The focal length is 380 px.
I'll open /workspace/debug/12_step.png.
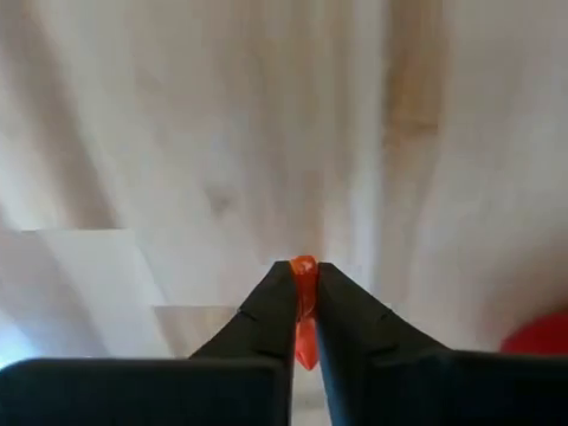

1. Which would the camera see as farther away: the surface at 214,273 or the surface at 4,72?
surface at 214,273
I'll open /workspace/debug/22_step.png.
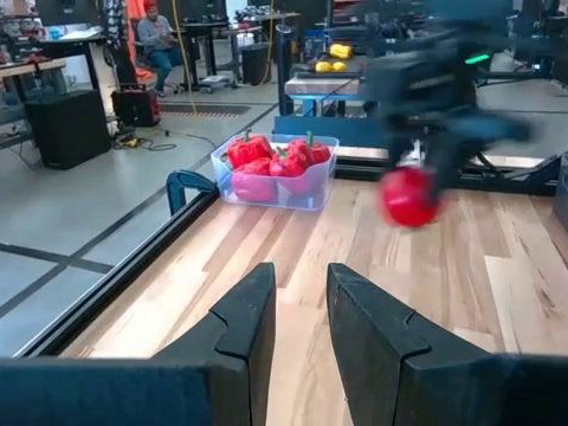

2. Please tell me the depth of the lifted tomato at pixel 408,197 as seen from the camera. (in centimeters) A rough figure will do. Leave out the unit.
35
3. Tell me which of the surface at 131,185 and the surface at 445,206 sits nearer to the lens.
surface at 445,206
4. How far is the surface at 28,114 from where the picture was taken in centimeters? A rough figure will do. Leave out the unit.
312
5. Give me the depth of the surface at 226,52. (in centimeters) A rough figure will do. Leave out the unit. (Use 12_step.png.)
10
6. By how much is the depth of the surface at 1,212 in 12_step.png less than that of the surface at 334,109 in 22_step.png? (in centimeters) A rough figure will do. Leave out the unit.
159
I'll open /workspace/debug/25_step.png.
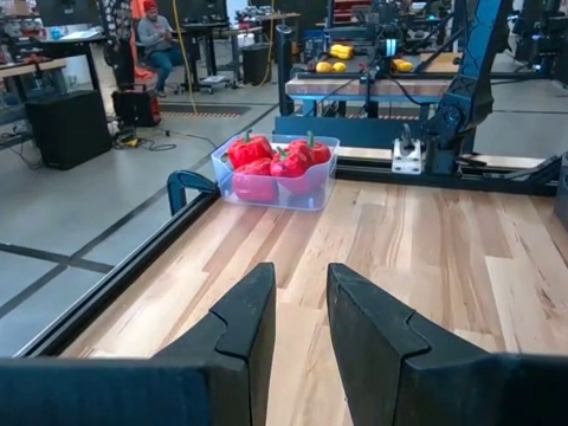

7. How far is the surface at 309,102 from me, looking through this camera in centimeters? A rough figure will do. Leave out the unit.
172
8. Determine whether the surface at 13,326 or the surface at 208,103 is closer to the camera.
surface at 13,326
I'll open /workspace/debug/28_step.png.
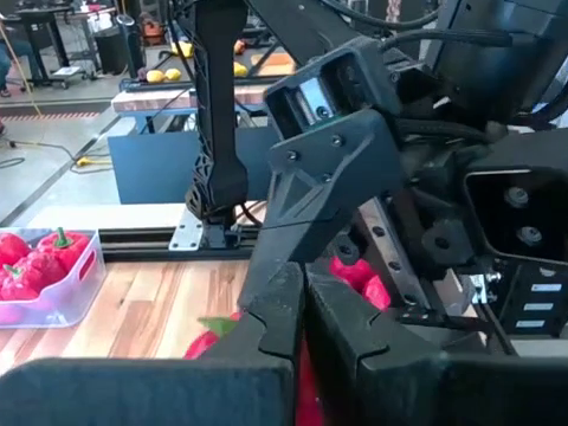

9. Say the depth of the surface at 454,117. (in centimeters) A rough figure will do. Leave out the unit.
21
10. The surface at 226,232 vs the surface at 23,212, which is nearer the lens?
surface at 226,232
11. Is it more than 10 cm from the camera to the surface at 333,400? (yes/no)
No
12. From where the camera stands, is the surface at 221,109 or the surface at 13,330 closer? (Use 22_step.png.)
surface at 13,330
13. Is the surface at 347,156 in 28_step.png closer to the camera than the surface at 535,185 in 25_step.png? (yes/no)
Yes
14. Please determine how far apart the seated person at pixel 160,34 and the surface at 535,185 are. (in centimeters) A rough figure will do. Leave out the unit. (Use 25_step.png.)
497
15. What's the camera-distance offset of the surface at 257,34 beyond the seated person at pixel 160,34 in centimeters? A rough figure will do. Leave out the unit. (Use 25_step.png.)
100
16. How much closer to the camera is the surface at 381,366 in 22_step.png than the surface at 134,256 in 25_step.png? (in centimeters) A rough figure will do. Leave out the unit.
42
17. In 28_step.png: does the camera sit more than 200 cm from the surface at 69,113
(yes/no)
Yes
